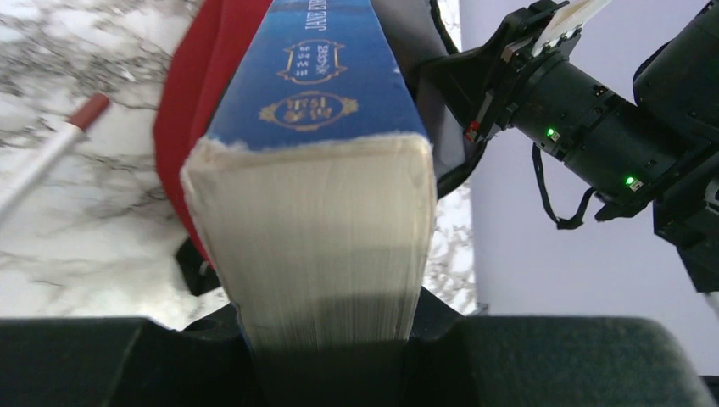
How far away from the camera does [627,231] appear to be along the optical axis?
0.66m

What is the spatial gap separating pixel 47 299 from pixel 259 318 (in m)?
0.27

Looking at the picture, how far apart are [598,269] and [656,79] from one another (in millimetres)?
595

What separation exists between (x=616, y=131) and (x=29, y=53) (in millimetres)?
378

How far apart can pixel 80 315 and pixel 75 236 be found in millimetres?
54

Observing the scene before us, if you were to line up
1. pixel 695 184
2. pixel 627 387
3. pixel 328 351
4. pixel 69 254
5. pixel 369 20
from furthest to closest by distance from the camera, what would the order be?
pixel 69 254 > pixel 695 184 > pixel 369 20 > pixel 328 351 > pixel 627 387

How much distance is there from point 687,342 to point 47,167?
901 mm

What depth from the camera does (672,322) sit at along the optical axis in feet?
2.08

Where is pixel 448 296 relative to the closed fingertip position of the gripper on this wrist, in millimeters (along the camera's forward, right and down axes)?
(551, 169, 151)

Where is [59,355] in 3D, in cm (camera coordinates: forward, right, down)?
(3.2, -2.6, 1.3)

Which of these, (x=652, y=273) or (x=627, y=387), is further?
(x=652, y=273)

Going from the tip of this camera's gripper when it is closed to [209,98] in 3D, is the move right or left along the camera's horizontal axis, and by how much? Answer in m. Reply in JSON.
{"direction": "left", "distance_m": 0.104}

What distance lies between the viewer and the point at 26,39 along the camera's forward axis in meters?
0.23

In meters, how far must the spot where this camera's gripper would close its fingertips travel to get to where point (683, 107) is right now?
0.21

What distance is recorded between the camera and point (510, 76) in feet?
0.82

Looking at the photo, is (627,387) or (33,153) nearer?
(627,387)

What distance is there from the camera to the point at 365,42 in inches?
3.49

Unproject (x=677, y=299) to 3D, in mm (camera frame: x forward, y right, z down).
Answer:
(629, 546, 160)

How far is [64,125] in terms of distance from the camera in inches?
9.63

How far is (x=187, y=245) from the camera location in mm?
311

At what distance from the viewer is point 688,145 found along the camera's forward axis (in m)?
0.21

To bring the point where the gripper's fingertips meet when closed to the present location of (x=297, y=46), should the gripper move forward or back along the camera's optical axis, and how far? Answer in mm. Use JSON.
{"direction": "back", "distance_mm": 63}

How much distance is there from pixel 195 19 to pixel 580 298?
782mm

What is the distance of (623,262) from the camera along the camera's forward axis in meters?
0.67

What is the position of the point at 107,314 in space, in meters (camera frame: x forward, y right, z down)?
(0.264, -0.187, 0.078)

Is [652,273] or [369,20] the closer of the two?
[369,20]

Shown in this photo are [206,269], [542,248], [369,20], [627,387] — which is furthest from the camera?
[542,248]
